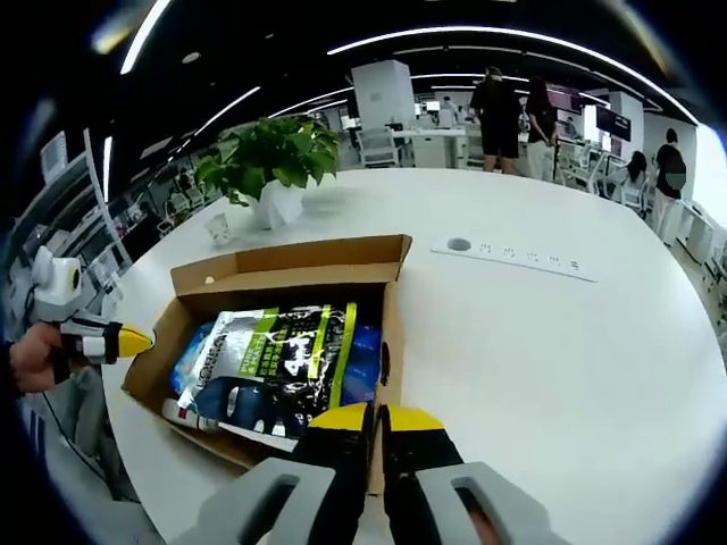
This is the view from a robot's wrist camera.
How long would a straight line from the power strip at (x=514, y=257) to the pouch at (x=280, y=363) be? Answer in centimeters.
Around 36.1 cm
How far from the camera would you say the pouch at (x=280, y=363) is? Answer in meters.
Around 0.167 m
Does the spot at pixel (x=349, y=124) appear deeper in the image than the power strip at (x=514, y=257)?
Yes
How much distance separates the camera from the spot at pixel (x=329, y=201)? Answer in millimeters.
Around 673 mm
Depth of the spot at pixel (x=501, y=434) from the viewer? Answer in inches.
Around 6.2 in
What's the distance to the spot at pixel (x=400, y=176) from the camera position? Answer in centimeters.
Around 78.8 cm
